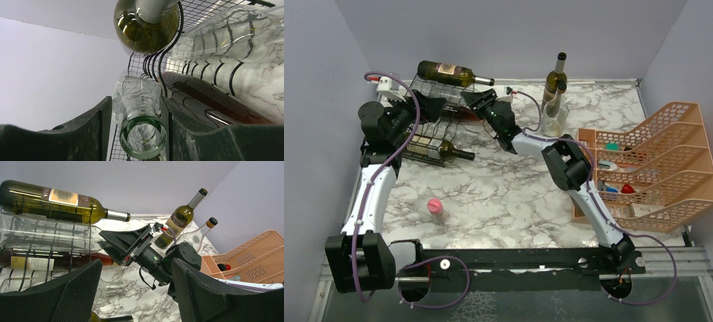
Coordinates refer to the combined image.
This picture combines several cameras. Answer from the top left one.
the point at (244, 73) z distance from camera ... 7.7 inches.
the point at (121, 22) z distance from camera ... 6.0 inches.
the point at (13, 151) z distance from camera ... 1.4 inches.
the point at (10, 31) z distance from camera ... 21.1 inches.
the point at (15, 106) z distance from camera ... 20.0 inches.
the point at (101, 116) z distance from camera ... 3.7 inches.
